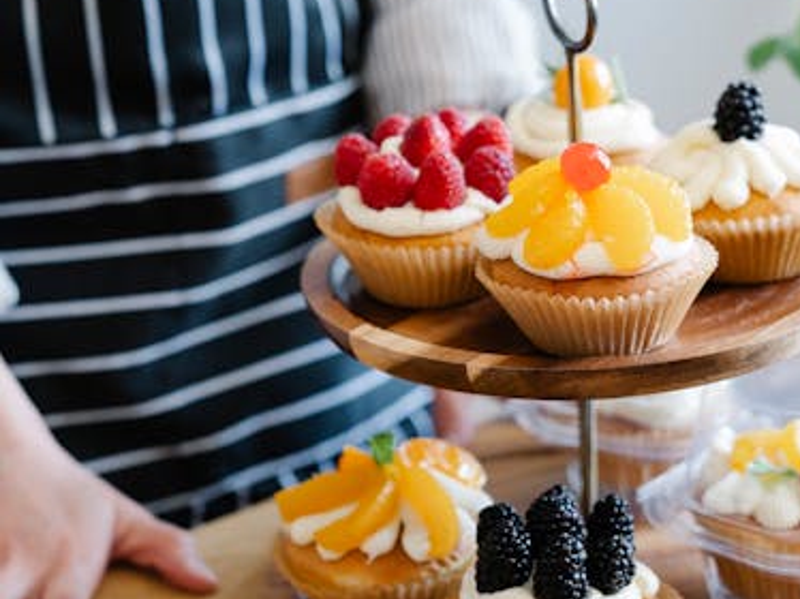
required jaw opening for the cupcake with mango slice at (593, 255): 2.8 inches
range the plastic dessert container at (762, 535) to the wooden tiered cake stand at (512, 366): 4.5 inches
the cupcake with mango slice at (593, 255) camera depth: 30.8 inches
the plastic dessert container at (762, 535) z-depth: 32.6 inches
